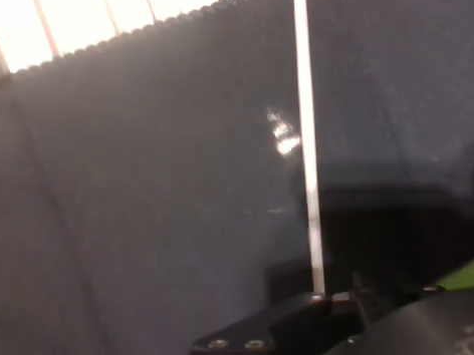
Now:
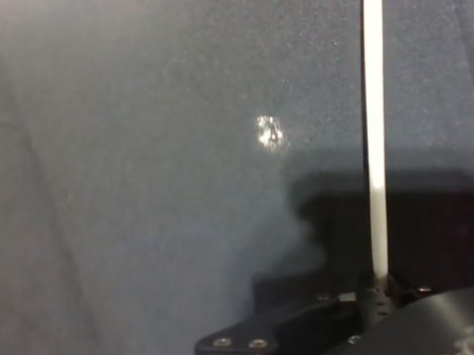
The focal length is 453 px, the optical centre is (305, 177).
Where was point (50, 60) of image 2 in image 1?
[67, 136]
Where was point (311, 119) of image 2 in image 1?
[269, 165]
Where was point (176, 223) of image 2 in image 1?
[171, 252]
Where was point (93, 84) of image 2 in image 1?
[101, 152]
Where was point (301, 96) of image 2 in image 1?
[260, 148]
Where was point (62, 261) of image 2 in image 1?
[85, 288]
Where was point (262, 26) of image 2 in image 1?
[227, 98]
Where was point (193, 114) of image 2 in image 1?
[179, 168]
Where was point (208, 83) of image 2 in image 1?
[189, 144]
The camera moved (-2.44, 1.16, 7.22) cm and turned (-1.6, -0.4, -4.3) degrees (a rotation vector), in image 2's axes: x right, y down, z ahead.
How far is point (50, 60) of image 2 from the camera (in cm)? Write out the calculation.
Same point in image 1: (67, 136)
Lens distortion: small
Corrected for the turn = (67, 136) rotated by (1.6, 0.4, 4.3) degrees = (74, 106)
Shift in y = 106 - 60 = 46 px
Pixels from centre = 106 - 177 = -71 px
Depth = (focal length * move down - pixels from centre * move ahead) / shift = (453 * 1.16 - (-71) * 7.22) / 46 = (525.48 - (-512.62)) / 46 = 1038.1 / 46 = 22.6 cm
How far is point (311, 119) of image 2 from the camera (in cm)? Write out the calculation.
Same point in image 1: (269, 165)
Lens distortion: small
Corrected for the turn = (269, 165) rotated by (1.6, 0.4, 4.3) degrees = (274, 150)
Shift in x = 274 - 311 = -37 px
Pixels from centre = 274 - 305 = -31 px
Depth = (focal length * move right - pixels from centre * move ahead) / shift = (453 * (-2.44) - (-31) * 7.22) / (-37) = (-1105.32 - (-223.82)) / (-37) = -881.5 / (-37) = 23.8 cm
